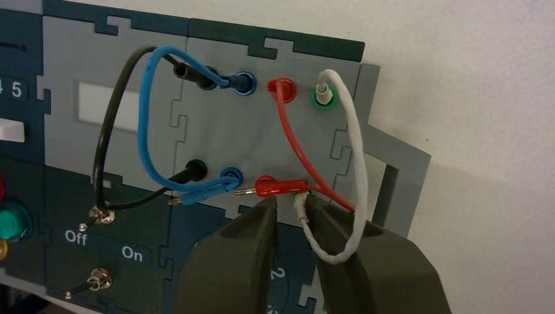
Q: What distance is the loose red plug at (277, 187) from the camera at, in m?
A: Approximately 0.155 m.
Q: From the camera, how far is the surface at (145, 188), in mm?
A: Approximately 181 mm.
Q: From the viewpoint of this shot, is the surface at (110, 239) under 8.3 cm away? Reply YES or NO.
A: NO.
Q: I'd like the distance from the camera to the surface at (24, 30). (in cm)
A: Approximately 17.6 cm.
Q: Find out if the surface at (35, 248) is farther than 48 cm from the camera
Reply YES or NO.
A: NO.
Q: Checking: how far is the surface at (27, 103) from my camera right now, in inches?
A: Approximately 7.3 in.
